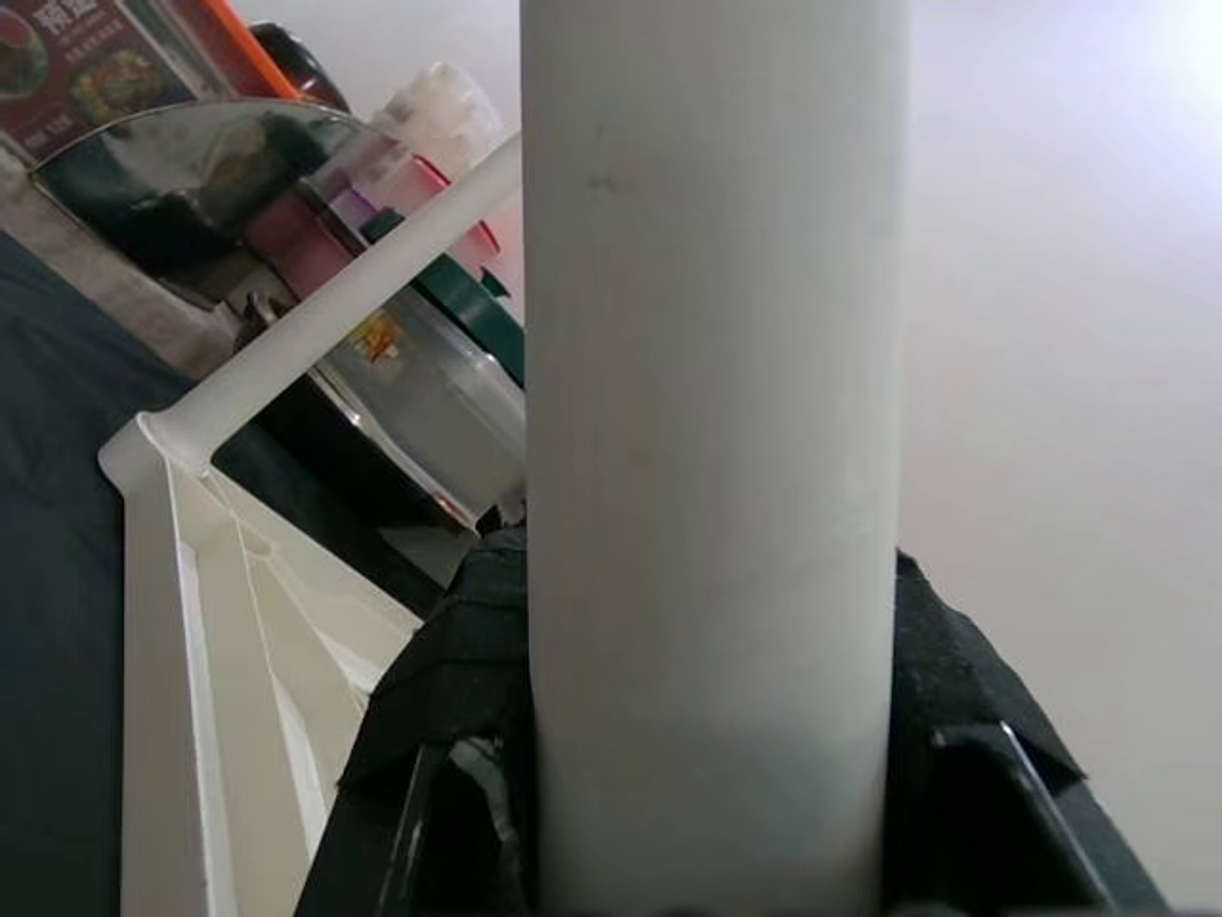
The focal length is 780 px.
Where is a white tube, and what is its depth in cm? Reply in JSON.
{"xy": [715, 144], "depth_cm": 5.4}
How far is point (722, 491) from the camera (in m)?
0.05
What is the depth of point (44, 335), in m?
0.55
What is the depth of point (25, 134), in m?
0.82
